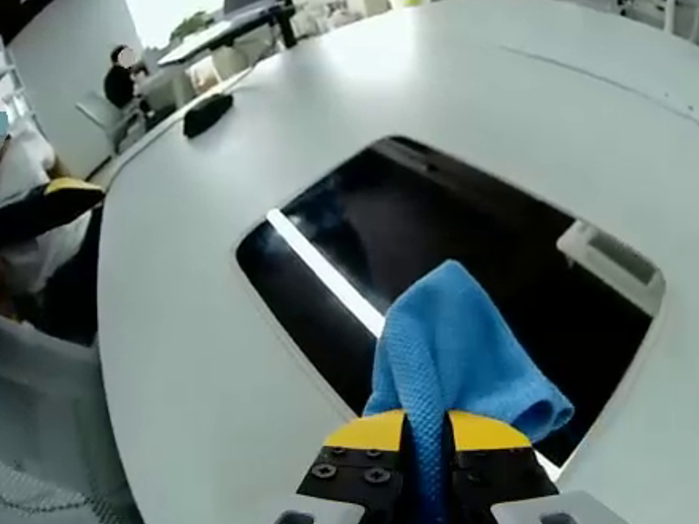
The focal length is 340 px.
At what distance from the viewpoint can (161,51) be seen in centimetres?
189.6

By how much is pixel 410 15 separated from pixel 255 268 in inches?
28.41

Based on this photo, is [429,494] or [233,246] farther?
[233,246]

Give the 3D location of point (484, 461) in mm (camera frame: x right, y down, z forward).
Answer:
(33, 53, 72)

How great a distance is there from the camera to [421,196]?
0.205m

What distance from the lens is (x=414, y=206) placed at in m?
0.202

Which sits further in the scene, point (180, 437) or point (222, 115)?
point (222, 115)

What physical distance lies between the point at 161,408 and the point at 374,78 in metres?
0.391

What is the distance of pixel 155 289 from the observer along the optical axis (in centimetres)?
23.5

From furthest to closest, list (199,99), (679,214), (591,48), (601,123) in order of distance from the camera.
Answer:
(199,99) > (591,48) > (601,123) > (679,214)

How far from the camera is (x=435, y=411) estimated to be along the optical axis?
9.8cm

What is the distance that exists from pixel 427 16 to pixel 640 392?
2.481ft

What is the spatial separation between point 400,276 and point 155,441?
0.581 feet

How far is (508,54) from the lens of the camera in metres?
0.345

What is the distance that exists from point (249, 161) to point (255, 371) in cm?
21.5

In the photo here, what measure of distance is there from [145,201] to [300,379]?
0.314 metres

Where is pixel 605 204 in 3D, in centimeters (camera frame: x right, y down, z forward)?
(15.9, -3.7, 16.4)

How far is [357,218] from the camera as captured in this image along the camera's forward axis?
0.687 ft

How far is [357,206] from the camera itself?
217 mm

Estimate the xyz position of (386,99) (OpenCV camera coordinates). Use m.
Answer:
(0.032, -0.167, 0.316)

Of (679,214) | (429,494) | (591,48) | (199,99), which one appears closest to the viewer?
(429,494)

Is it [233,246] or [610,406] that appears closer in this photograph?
[610,406]

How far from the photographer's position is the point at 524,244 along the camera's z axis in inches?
6.36
